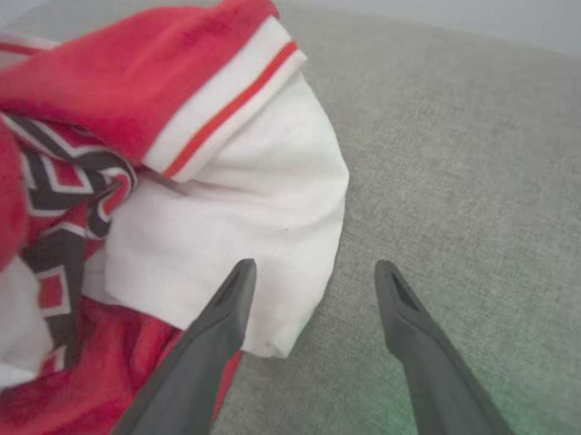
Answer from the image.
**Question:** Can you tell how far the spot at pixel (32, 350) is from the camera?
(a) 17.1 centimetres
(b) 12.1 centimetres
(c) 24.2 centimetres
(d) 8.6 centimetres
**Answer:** (d) 8.6 centimetres

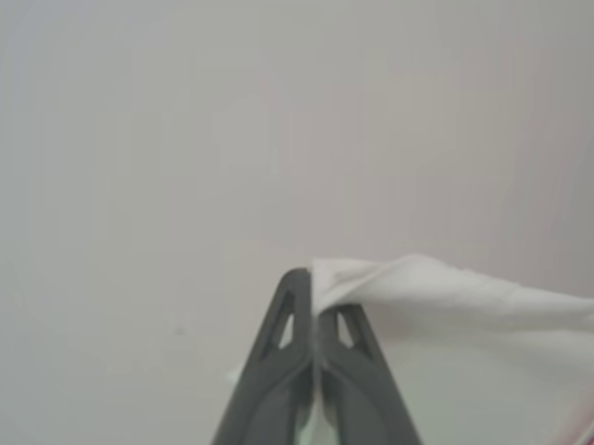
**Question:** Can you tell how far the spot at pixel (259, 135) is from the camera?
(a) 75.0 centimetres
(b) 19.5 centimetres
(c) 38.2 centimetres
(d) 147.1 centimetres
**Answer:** (c) 38.2 centimetres

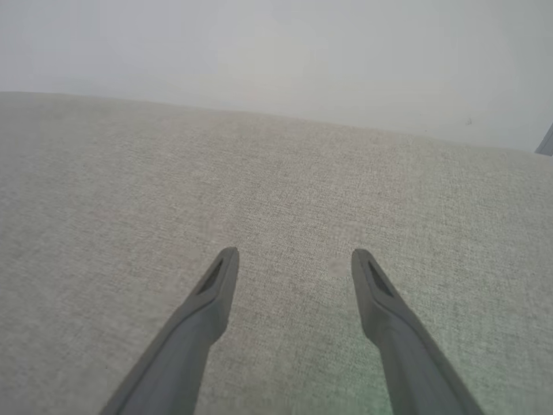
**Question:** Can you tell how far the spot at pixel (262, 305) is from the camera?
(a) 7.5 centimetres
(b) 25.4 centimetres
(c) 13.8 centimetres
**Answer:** (c) 13.8 centimetres

